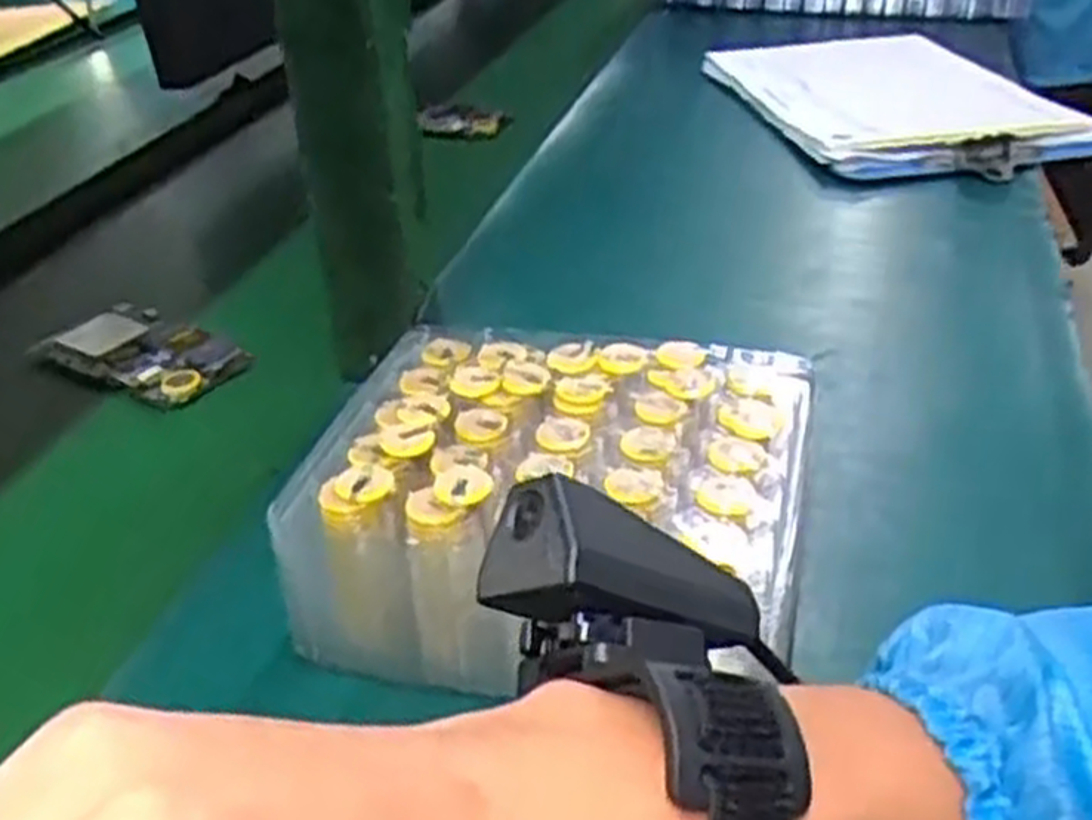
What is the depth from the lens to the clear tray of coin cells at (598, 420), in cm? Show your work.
Opposite edges: (265, 514), (799, 514)
Actual size across the line of sight ≈ 19.8 cm
Size in pixels = 799 − 265 = 534 px
Focal length ≈ 1140 px
Distance from the camera = focal length × actual size ÷ size in pixels = 1140 × 19.8 ÷ 534 = 42.3 cm
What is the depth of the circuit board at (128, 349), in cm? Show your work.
Opposite edges: (30, 350), (251, 362)
Actual size across the line of sight ≈ 12.2 cm
Size in pixels = √((251 − 30)² + (362 − 350)²) = 221 px
Distance from the camera = focal length × actual size ÷ size in pixels = 1140 × 12.2 ÷ 221 = 62.9 cm
